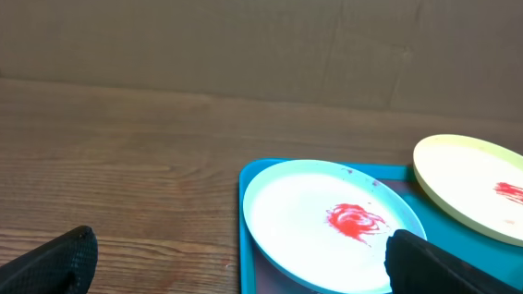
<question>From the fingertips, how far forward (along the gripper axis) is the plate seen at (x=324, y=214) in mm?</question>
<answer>195 mm</answer>
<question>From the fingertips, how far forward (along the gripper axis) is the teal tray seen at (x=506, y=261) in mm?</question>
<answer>146 mm</answer>
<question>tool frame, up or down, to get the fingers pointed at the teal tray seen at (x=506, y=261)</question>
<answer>down</answer>
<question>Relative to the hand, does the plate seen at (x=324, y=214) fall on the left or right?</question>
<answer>right</answer>
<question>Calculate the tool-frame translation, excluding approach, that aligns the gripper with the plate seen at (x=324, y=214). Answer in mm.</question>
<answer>right 92 mm and down 155 mm</answer>
